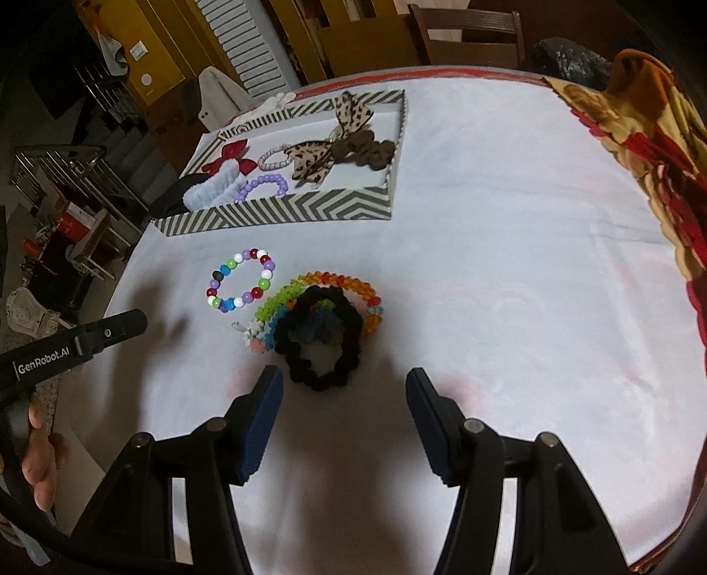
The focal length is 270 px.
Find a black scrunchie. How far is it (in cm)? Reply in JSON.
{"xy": [300, 368], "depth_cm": 17.3}
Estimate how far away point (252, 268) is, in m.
0.24
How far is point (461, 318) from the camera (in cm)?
16.4
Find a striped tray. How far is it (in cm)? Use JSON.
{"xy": [371, 202], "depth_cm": 20.2}
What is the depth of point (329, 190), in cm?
19.9
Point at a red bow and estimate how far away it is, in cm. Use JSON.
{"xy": [234, 150], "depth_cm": 35.0}
